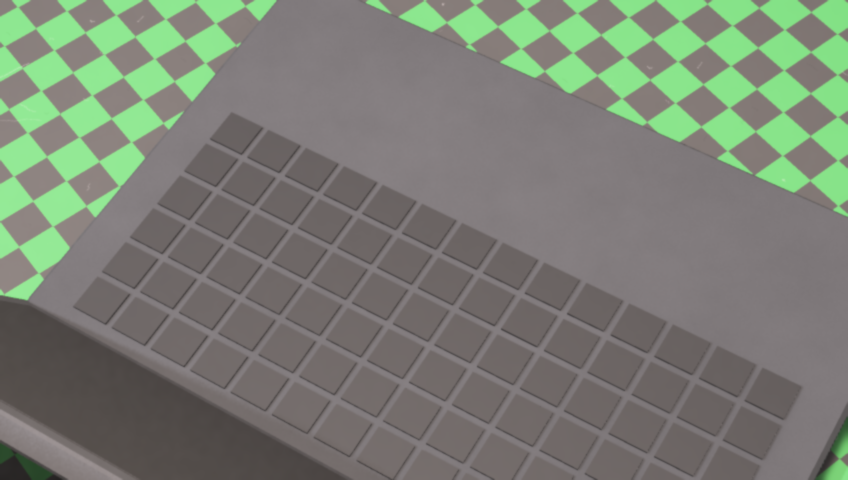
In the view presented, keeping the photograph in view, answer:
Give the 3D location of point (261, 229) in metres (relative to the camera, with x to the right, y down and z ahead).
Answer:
(-0.066, -0.004, 0.673)

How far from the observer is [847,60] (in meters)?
0.73

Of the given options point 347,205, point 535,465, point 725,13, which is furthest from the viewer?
point 725,13

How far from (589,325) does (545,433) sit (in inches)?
1.97

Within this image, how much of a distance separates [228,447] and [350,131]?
19.0 centimetres

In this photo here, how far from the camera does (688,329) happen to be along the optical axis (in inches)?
25.33

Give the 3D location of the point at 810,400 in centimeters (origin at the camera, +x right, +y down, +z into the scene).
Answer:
(14.6, 6.1, 62.5)

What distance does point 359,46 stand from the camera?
725 millimetres

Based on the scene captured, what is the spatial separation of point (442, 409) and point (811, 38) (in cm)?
25.0

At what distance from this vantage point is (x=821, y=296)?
0.65 m

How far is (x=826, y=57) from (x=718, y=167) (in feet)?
0.29

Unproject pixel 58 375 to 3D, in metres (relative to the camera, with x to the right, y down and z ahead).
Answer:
(-0.118, 0.044, 0.535)

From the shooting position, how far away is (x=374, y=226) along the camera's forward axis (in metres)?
0.67

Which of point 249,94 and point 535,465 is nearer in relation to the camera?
point 535,465

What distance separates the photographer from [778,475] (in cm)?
60.9

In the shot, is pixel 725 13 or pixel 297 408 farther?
pixel 725 13

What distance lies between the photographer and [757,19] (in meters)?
0.74

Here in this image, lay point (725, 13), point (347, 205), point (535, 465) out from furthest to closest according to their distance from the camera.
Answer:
point (725, 13) > point (347, 205) > point (535, 465)

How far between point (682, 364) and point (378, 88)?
182 mm

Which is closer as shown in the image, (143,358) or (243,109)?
(143,358)

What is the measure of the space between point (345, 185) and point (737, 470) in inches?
7.78

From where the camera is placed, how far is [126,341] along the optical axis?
648mm

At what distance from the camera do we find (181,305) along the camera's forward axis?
0.66 meters
